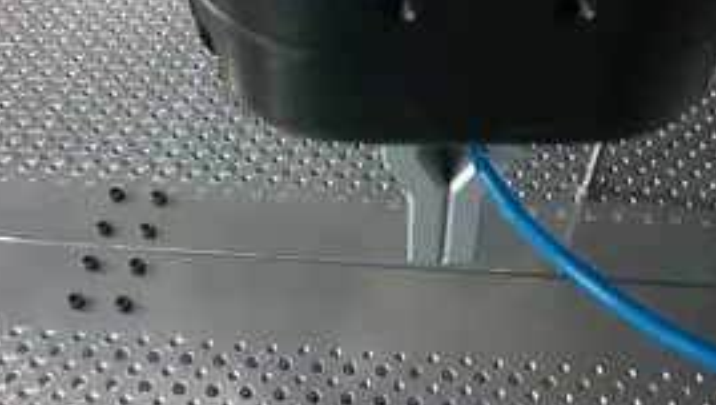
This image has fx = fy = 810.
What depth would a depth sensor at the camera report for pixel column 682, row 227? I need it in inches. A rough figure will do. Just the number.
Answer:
22
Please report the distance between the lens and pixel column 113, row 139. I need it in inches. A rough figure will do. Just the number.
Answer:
24
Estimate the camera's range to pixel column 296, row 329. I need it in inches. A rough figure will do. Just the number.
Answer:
20
